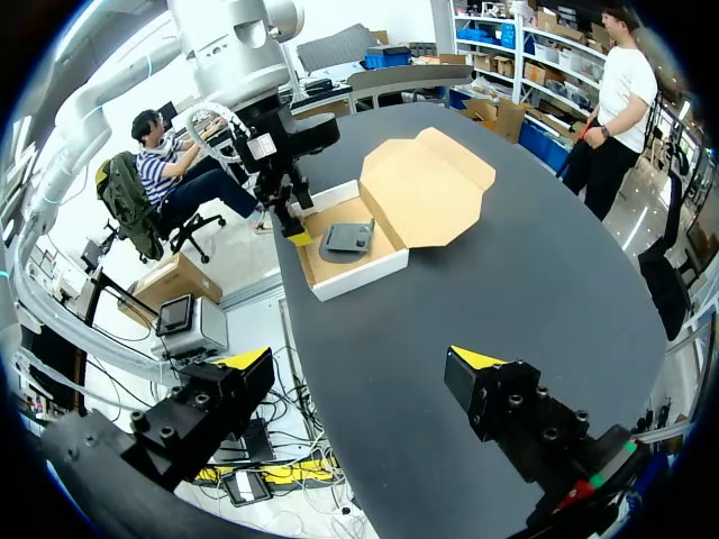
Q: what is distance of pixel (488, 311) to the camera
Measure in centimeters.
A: 29.1 cm
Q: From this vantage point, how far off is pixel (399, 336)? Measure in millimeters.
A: 296 mm
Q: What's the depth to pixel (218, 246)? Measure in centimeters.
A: 160.1 cm
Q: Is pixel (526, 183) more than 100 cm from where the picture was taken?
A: nope
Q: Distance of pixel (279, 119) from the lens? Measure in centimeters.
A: 20.3 cm
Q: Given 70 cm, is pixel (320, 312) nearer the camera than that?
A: yep
